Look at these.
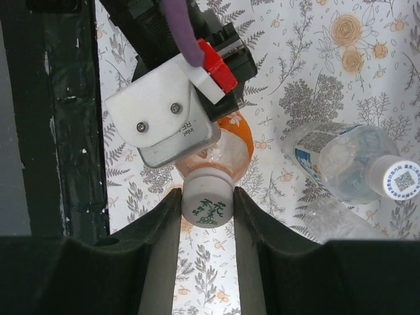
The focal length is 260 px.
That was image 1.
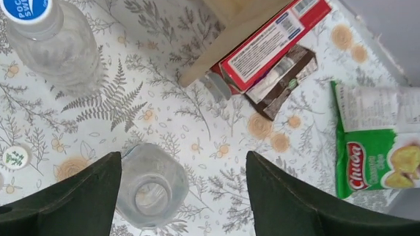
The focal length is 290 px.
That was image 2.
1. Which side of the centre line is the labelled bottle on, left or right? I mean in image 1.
right
